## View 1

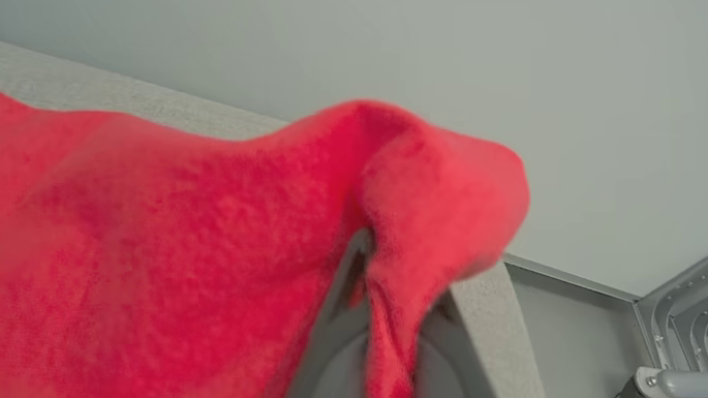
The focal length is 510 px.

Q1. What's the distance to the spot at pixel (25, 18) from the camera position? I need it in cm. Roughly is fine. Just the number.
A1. 49

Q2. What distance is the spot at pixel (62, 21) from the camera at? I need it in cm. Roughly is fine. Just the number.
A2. 49

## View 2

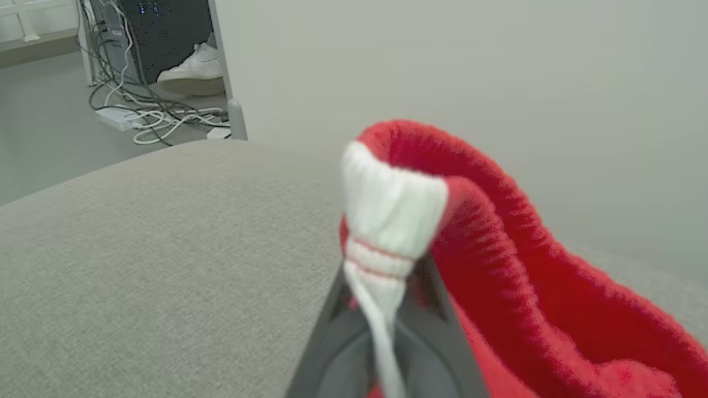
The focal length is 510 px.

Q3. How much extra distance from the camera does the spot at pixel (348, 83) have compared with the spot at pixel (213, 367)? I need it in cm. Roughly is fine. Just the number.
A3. 58

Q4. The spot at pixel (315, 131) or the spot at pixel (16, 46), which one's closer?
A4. spot at pixel (315, 131)

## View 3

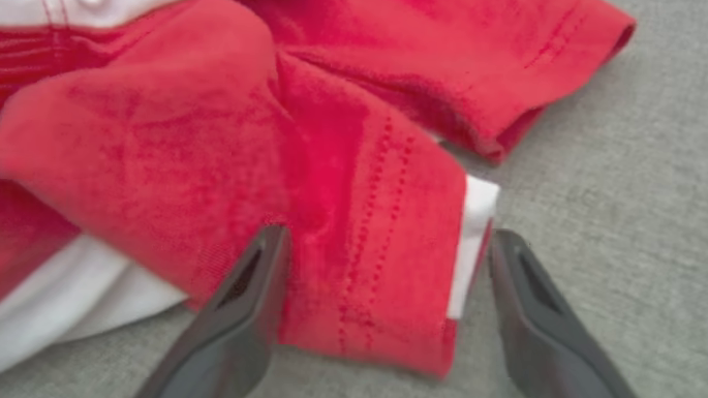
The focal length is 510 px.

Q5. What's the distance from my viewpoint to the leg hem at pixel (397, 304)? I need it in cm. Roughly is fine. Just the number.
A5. 10

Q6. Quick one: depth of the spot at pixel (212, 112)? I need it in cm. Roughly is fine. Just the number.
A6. 10

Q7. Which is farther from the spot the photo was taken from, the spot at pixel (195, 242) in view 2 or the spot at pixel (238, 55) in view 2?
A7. spot at pixel (238, 55) in view 2

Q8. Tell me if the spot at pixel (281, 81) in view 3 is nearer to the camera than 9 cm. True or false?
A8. False

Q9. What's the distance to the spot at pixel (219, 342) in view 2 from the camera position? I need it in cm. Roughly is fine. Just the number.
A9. 28

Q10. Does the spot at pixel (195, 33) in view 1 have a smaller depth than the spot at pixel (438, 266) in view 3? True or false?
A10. False

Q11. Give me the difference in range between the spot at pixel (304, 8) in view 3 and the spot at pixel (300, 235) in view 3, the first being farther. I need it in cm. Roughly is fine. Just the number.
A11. 4

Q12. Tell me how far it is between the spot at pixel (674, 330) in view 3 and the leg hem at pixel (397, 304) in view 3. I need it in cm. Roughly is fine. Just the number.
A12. 6

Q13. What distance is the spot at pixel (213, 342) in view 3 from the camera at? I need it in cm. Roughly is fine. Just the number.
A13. 8

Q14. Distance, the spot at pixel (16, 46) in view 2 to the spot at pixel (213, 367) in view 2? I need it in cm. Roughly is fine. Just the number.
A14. 294

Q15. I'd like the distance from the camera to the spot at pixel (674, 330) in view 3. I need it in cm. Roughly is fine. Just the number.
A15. 9

